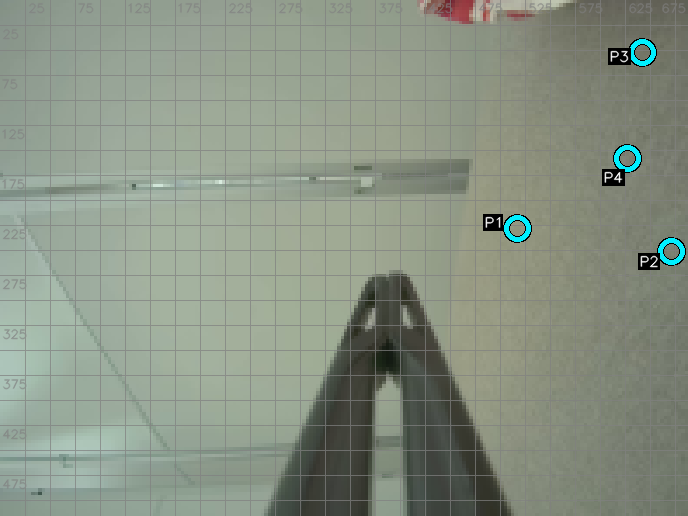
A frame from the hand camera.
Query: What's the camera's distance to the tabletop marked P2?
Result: about 0.131 m
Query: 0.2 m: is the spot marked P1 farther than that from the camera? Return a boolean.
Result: true
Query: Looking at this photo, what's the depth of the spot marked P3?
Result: about 0.141 m
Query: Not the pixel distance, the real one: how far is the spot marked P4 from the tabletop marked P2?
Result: about 0.049 m
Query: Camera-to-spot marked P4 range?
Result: about 0.152 m
